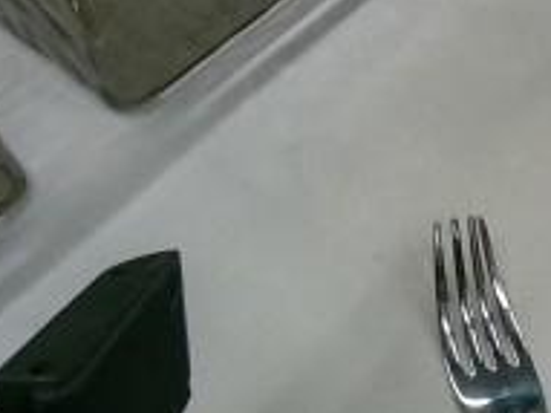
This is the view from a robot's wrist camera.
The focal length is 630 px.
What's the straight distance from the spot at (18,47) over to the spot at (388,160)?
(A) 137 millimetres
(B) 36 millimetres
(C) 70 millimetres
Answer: A
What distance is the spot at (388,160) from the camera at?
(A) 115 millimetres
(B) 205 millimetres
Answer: B
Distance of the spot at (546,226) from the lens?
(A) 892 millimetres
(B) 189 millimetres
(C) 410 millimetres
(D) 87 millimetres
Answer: B
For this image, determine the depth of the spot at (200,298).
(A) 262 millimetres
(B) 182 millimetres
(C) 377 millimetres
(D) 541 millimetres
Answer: B
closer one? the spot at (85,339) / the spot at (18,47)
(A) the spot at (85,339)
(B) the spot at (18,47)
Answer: A
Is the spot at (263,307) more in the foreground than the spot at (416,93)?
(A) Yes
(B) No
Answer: A
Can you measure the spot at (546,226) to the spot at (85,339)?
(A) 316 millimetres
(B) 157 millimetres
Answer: B
